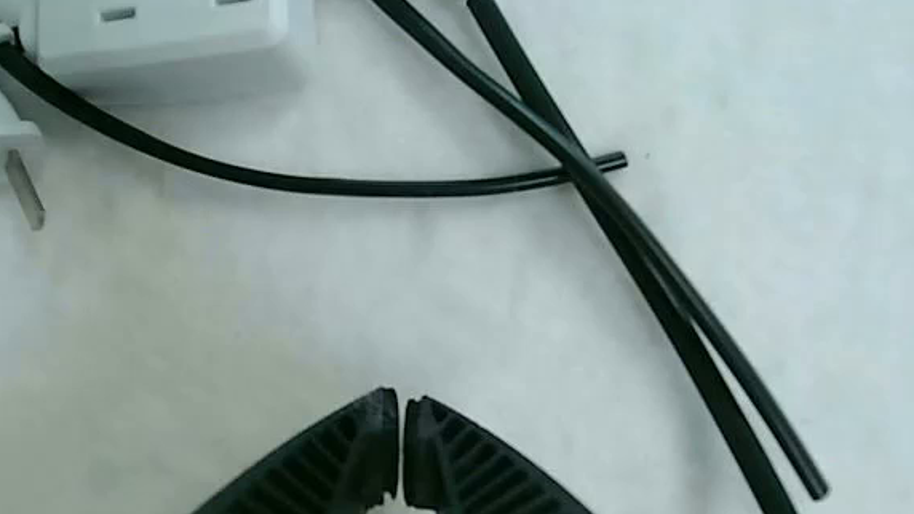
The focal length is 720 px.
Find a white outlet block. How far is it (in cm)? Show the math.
Pixel: (151, 23)
Opposite edges: (39, 23), (313, 23)
Span in pixels = 313 - 39 = 274 px
True span ≈ 4.8 cm
Distance = focal length × true span / span in pixels = 720 × 4.8 / 274 = 12.6 cm
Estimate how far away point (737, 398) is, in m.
0.134
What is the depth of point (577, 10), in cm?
14.4
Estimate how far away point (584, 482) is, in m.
0.134
